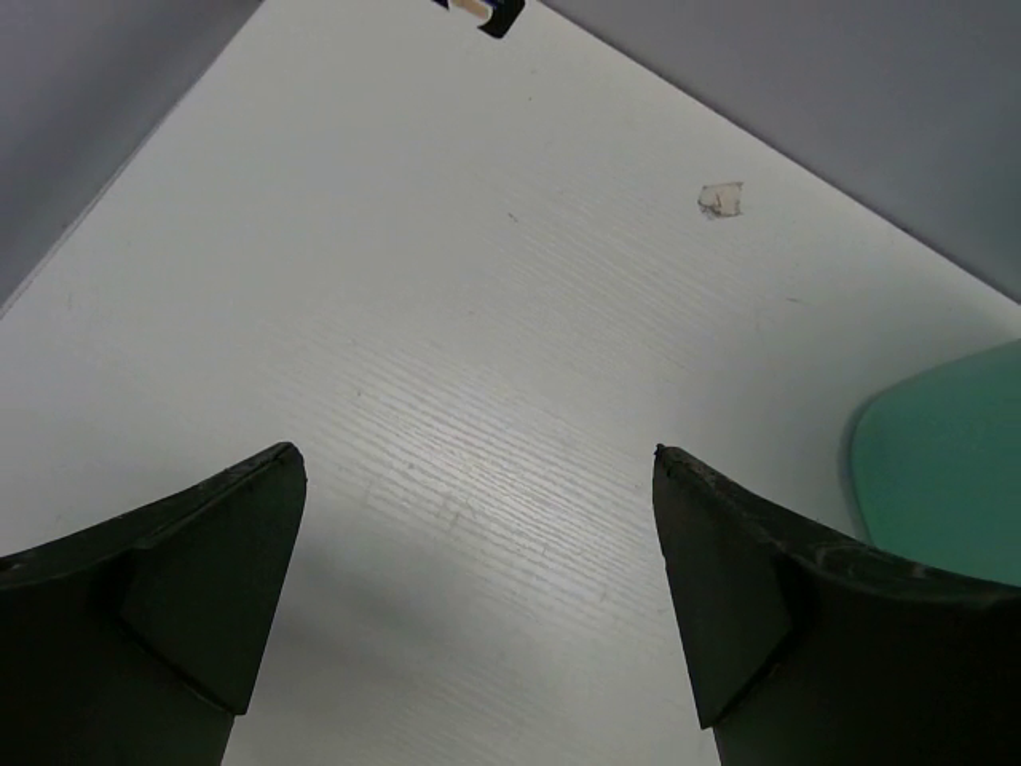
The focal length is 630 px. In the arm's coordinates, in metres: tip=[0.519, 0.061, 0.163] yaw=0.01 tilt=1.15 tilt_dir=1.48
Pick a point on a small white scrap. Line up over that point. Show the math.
Small white scrap: pixel (721, 198)
Spot straight below the gripper: (417, 504)
Offset right in the image: about 0.163 m
Offset up in the image: about 0.172 m
Image right, in the arm's axes = (cos(yaw), sin(yaw)) = (cos(0.01), sin(0.01)) = (1.000, 0.010)
Image up, in the arm's axes = (-sin(yaw), cos(yaw)) = (-0.010, 1.000)
Move = offset right * image right + offset up * image up = 0.163 * (1.000, 0.010) + 0.172 * (-0.010, 1.000) = (0.161, 0.174) m
Target = tip + move = (0.519, 0.061) + (0.161, 0.174) = (0.680, 0.235) m
Length of the move = sqrt(0.161^2 + 0.174^2) = 0.237 m
Lined up before the move (within 0.02 m)? 0.237 >= 0.02, so no
